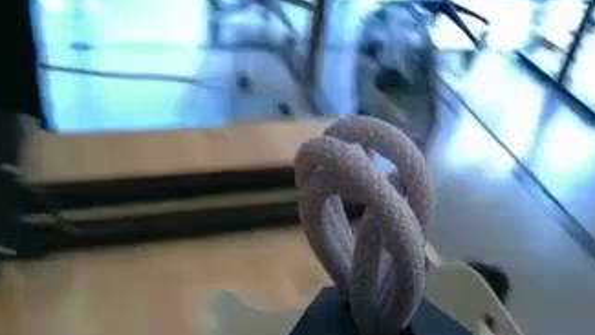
<question>From where this photo was taken, how far away is the spot at (530, 222)?
1. 4 ft
2. 2 ft
3. 7 ft
4. 12 ft</question>
<answer>3</answer>
<question>How long would a straight line from the spot at (136, 90) to the spot at (438, 11) be?
1. 3 ft
2. 6 ft</question>
<answer>2</answer>
<question>Can you tell me whether the spot at (438, 11) or the spot at (517, 209) is closer to the camera?
1. the spot at (438, 11)
2. the spot at (517, 209)</question>
<answer>2</answer>
<question>need distance the spot at (517, 209) to the spot at (301, 248)
1. 2 ft
2. 6 ft
3. 4 ft
4. 9 ft</question>
<answer>2</answer>
<question>What depth would a depth sensor at the camera report for the spot at (68, 70)?
1. 8 ft
2. 17 ft</question>
<answer>1</answer>
<question>For the log: distance between the spot at (530, 222) and the spot at (68, 70)?
1. 24 ft
2. 3 ft
3. 6 ft
4. 12 ft</question>
<answer>3</answer>
